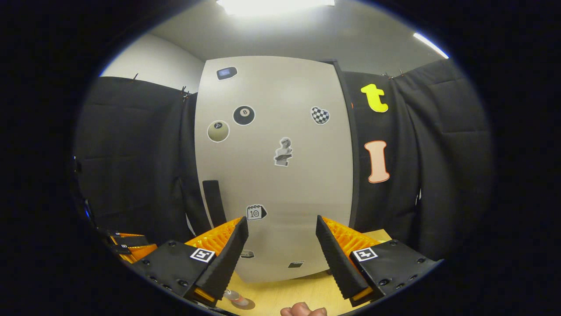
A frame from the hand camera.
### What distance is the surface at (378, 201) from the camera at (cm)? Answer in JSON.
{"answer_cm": 74.3}

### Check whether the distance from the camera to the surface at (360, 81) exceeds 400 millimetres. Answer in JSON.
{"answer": true}

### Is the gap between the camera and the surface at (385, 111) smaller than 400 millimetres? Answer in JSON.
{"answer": false}

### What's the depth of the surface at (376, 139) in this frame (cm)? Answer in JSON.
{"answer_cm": 76.1}

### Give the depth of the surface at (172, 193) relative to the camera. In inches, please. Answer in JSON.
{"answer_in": 29.5}

